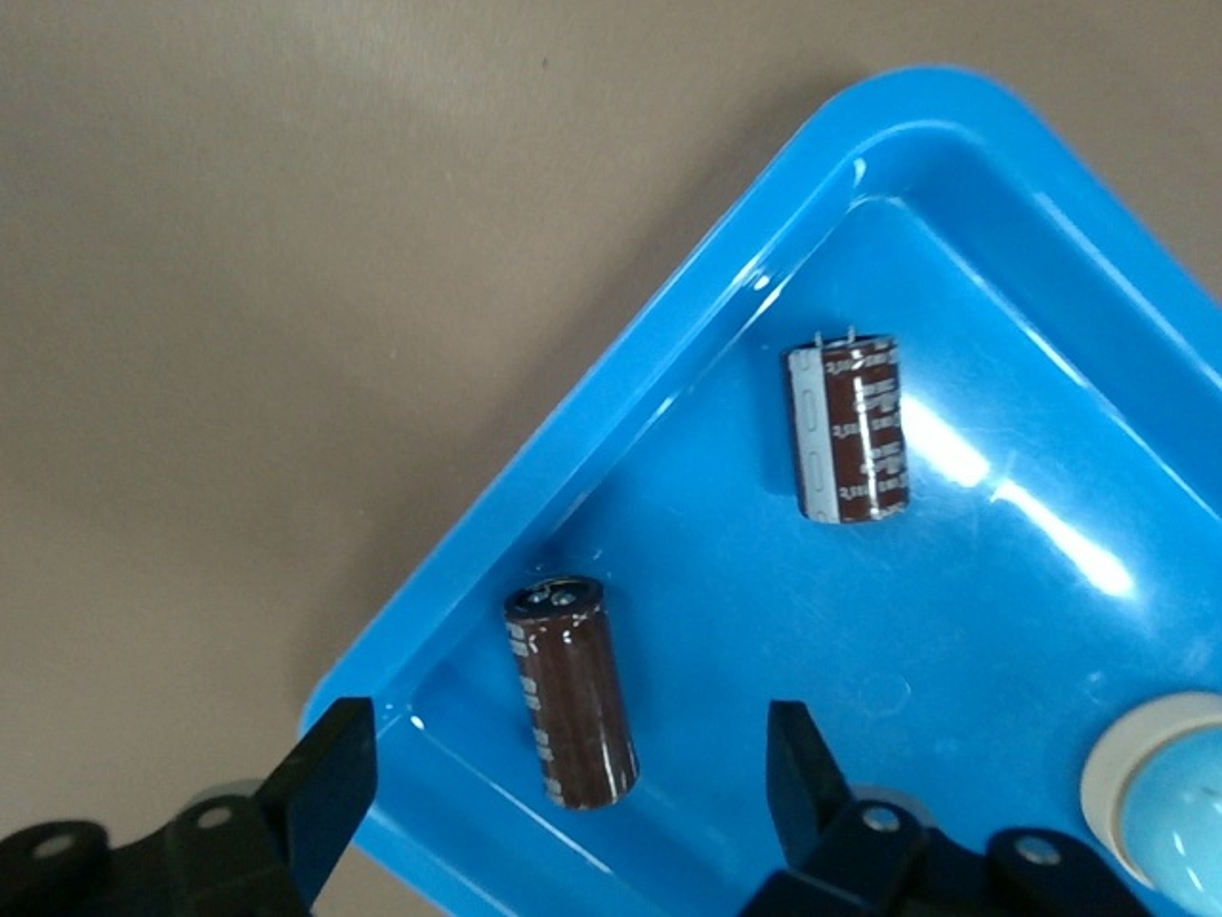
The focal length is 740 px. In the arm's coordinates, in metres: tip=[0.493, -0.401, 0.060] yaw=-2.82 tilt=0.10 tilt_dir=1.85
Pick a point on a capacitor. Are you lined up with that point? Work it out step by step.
Capacitor: at (558, 621)
Going straight down, the gripper lands at: (579, 667)
Gap right in the image ≈ -0.005 m
Gap up in the image ≈ 0.013 m
Image right, in the arm's axes = (cos(yaw), sin(yaw)) = (cos(-2.82), sin(-2.82)) = (-0.949, -0.316)
Image up, in the arm's axes = (-sin(yaw), cos(yaw)) = (0.316, -0.949)
Move = gap right * image right + gap up * image up = -0.005 * (-0.949, -0.316) + 0.013 * (0.316, -0.949) = (0.009, -0.011) m
Target = tip + move = (0.493, -0.401) + (0.009, -0.011) = (0.502, -0.412) m
Distance to move = sqrt(0.009^2 + (-0.011)^2) = 0.014 m
Lined up (within 0.02 m)? 0.014 < 0.02, so yes
